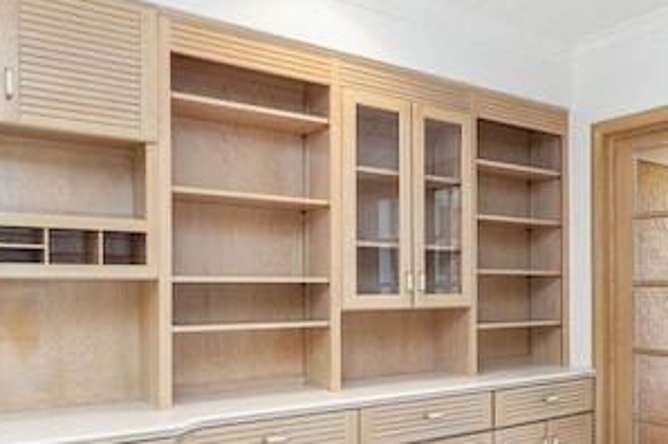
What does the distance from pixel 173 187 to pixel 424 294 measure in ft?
4.02

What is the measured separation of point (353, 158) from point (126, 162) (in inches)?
36.3

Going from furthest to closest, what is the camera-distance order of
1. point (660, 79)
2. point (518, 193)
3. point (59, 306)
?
point (518, 193)
point (660, 79)
point (59, 306)

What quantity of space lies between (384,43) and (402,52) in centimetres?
10

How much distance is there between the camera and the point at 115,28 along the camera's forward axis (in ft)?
9.26

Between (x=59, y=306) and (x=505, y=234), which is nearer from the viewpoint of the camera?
(x=59, y=306)

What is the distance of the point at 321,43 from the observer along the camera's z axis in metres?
3.20

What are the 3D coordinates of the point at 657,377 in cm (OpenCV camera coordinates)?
(170, 82, 337)

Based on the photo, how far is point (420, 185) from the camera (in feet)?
11.1

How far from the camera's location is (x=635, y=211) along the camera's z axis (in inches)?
141

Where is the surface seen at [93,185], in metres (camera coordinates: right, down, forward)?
(-0.91, -0.13, 2.98)

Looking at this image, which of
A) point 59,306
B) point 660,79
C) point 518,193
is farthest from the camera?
point 518,193

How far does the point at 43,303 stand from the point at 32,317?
62mm

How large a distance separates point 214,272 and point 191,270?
92 millimetres

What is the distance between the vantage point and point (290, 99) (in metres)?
3.45

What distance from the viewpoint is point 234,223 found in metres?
3.27

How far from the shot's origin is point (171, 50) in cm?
293

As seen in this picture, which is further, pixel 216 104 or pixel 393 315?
pixel 393 315

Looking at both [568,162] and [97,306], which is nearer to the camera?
[97,306]

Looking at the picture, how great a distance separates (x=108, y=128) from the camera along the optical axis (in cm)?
277

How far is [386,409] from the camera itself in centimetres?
299

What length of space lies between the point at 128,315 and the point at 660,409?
8.54ft

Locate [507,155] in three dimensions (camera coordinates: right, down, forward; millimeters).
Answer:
(1036, -393, 4067)
